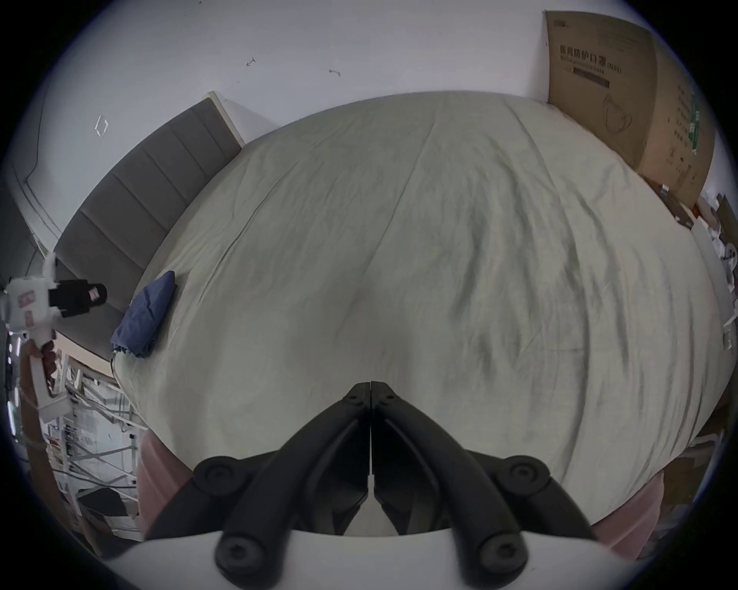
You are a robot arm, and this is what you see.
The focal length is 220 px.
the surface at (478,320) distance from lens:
16.4cm
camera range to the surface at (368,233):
24.1cm
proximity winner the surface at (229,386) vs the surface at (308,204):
The surface at (229,386)
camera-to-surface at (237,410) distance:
17.2cm
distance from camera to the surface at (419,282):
19.5cm
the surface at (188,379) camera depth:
20.4cm
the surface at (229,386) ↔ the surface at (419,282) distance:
22.1cm
